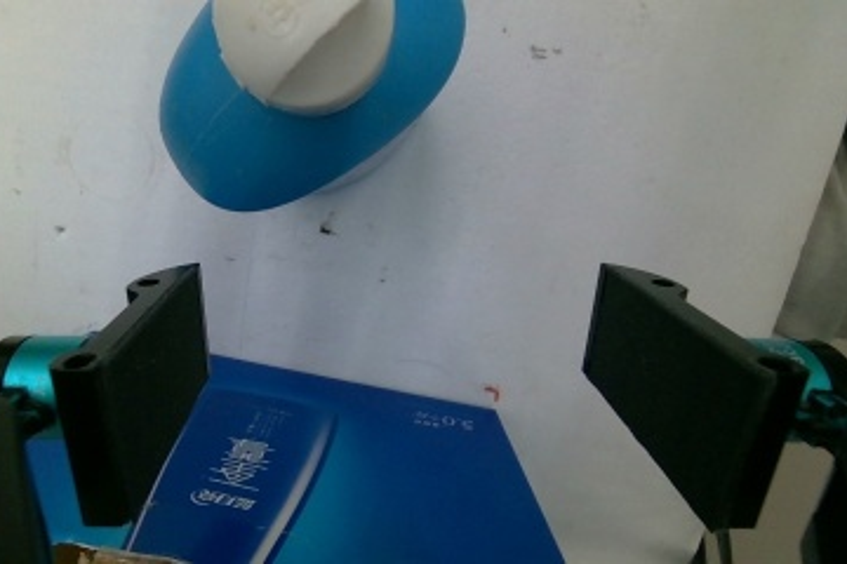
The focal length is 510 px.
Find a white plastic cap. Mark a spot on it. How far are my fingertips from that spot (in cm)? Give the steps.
Where the fingertips would meet: pixel (396, 315), depth ≈ 11.4 cm
White plastic cap: pixel (307, 48), depth ≈ 8.7 cm
Forward = object depth − fingertip depth = 8.7 − 11.4 = -2.7 cm
Right of the fingertips ≈ -1.8 cm
Down from the fingertips ≈ -4.8 cm
Total distance = √(forward² + right² + down²) = √((-2.7)² + (-1.8)² + (-4.8)²) = 5.8 cm
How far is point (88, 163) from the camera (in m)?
0.286
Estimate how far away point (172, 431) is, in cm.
8.9
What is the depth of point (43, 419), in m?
0.074
